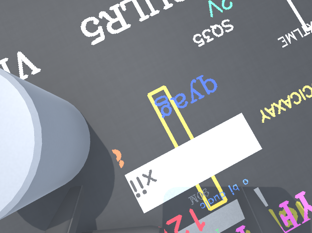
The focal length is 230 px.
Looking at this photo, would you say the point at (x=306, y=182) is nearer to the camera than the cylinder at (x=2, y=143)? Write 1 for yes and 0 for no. 0
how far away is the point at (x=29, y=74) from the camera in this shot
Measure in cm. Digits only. 13.0
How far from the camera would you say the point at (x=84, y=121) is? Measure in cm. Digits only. 12.3
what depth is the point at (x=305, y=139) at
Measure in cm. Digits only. 13.3
